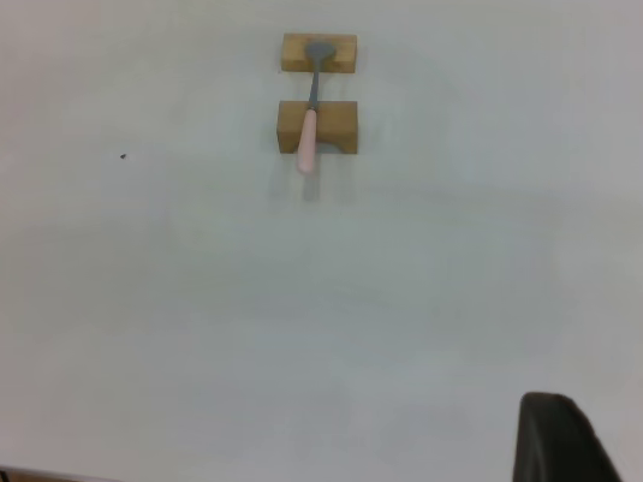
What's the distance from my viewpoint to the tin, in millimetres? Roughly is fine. The camera can't see the tin from here.
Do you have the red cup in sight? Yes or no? No.
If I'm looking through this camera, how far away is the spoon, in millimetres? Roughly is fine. It's about 537 mm away.
